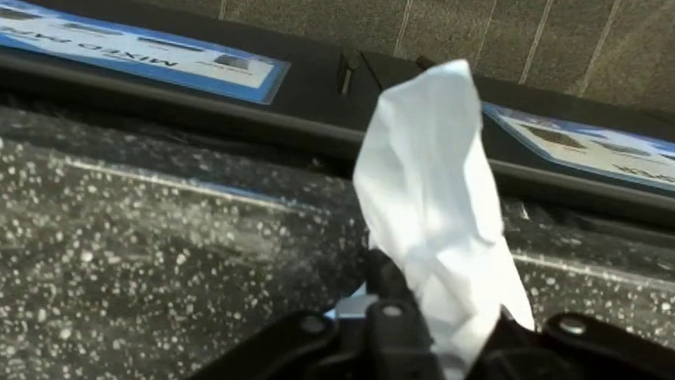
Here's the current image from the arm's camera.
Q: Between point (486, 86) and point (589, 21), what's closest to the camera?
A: Point (486, 86).
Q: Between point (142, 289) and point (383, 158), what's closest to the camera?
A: Point (383, 158).
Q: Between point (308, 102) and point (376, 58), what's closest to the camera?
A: Point (308, 102).
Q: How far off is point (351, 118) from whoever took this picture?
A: Roughly 14.9 inches.
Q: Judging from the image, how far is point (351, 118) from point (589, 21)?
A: Roughly 30.7 inches.
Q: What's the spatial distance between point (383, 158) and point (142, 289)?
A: Roughly 3.7 inches.
